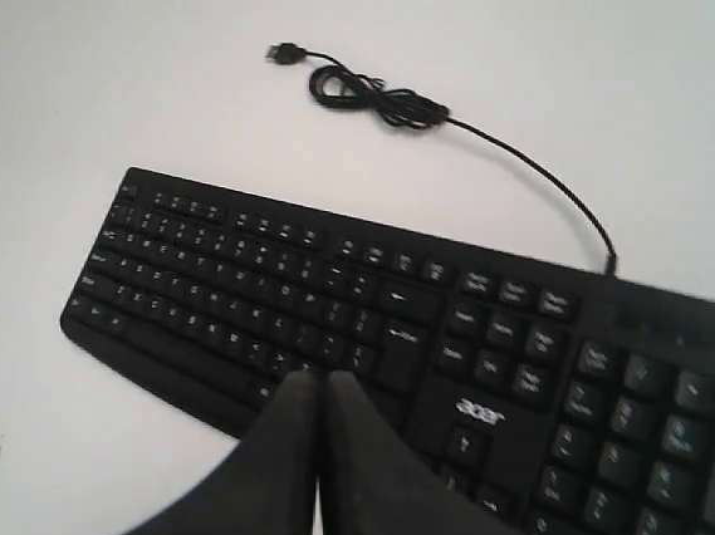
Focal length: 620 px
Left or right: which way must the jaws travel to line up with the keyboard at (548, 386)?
The keyboard at (548, 386)? right.
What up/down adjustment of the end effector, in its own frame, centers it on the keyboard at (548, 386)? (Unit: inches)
Go 2.8 inches down.
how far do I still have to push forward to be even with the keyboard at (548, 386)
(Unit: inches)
The keyboard at (548, 386) is 5.7 inches ahead.
